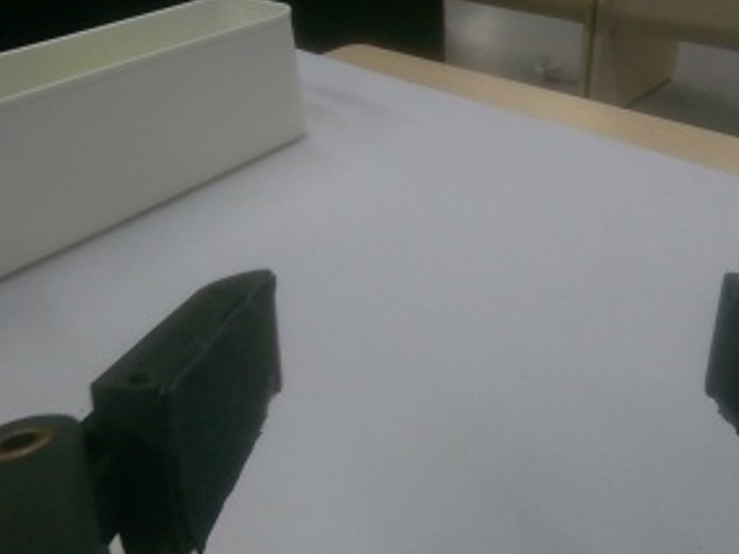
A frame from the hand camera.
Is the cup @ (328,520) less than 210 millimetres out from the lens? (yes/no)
not in view

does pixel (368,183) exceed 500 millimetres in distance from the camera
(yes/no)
no

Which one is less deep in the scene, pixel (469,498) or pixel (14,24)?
pixel (469,498)

